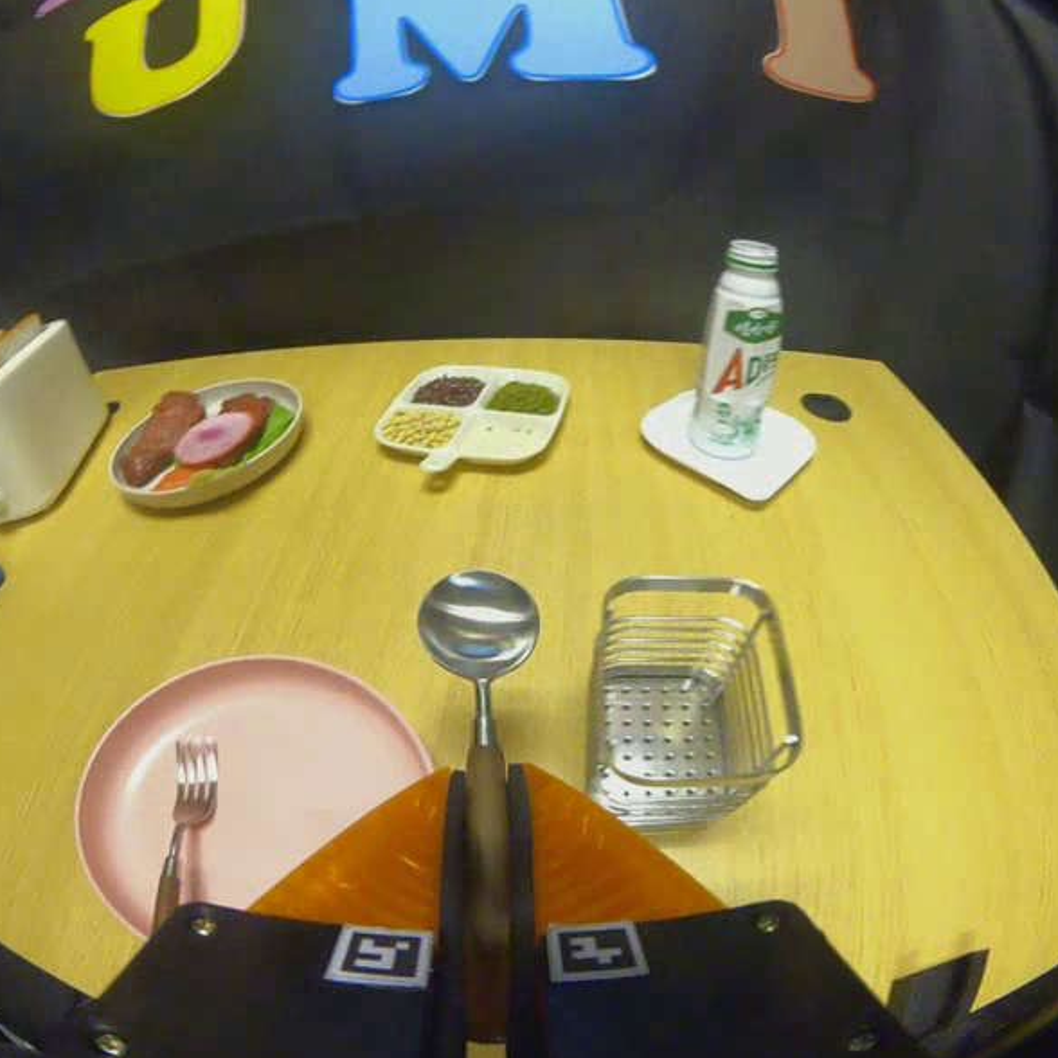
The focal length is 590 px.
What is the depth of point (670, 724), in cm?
29.0
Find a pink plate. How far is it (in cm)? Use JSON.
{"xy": [306, 736], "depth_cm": 29.3}
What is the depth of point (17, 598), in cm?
39.5
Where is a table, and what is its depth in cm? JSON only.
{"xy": [945, 679], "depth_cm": 27.8}
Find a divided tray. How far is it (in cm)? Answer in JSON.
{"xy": [474, 414], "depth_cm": 53.2}
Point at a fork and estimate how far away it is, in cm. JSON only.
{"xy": [195, 790], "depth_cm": 26.8}
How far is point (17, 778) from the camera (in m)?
0.268
